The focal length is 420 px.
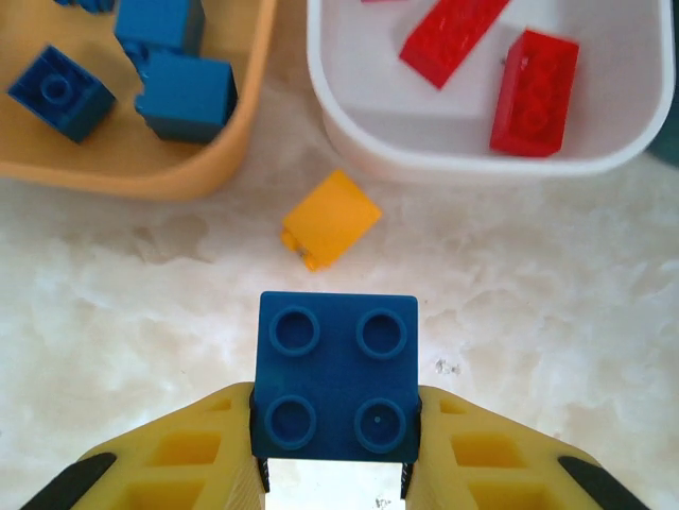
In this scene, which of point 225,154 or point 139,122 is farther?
point 139,122

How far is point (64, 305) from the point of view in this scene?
0.214 m

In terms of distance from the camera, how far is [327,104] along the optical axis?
168mm

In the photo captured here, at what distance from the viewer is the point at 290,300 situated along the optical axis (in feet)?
0.271

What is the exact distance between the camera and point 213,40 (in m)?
0.233

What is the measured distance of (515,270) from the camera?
23.6 centimetres

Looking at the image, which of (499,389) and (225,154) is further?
(499,389)

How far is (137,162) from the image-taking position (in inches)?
8.70

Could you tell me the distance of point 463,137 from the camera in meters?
0.239

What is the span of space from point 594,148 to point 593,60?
2.35 inches

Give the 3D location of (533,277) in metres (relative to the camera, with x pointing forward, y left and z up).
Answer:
(0.237, -0.114, -0.011)

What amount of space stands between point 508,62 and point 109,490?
26.5 centimetres

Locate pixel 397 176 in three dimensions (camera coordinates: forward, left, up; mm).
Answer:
(228, -35, 44)

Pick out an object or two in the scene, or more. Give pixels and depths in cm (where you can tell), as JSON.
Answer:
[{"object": "orange tub", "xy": [218, 175]}, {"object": "blue four-stud brick", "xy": [337, 391], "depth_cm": 7.8}, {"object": "white tub", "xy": [477, 162], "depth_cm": 17.1}]

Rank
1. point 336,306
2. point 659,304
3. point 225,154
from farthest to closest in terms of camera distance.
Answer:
point 659,304 > point 225,154 > point 336,306

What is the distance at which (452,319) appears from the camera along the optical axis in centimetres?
23.0

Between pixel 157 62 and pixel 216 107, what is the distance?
0.117ft
